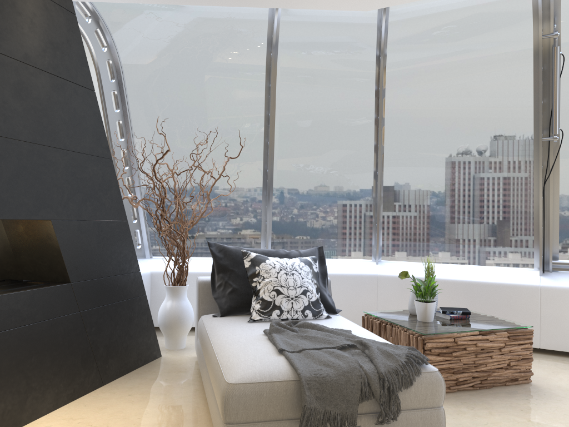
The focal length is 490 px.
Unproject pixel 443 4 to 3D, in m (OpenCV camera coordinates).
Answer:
(1.44, -1.90, 4.48)

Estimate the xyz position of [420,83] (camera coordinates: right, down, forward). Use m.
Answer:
(1.40, -1.33, 5.04)

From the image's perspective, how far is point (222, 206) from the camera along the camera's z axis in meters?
5.53

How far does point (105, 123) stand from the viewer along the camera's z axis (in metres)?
4.93

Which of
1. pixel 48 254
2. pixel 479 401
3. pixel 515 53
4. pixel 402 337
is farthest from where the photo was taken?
pixel 515 53

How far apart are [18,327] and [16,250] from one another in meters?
0.61

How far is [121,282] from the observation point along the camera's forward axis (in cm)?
365

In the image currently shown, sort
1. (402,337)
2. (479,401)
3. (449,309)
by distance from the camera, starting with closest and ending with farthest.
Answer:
(479,401) < (402,337) < (449,309)

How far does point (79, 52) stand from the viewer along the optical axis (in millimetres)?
3173

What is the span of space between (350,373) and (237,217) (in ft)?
11.1

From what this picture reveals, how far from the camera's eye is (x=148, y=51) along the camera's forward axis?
4995 mm

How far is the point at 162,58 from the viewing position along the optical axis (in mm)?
5037

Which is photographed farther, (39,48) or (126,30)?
(126,30)

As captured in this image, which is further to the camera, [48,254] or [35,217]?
[48,254]

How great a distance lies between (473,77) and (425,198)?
132cm

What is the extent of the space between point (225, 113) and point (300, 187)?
1148 mm

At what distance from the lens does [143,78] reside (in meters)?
5.11

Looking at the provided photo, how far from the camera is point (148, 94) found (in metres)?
5.15

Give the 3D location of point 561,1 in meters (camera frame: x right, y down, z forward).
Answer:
(2.35, -1.80, 4.17)

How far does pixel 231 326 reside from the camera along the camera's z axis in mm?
3365

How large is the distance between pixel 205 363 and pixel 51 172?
5.08 feet

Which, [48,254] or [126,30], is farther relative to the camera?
[126,30]

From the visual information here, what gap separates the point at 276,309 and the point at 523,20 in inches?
132
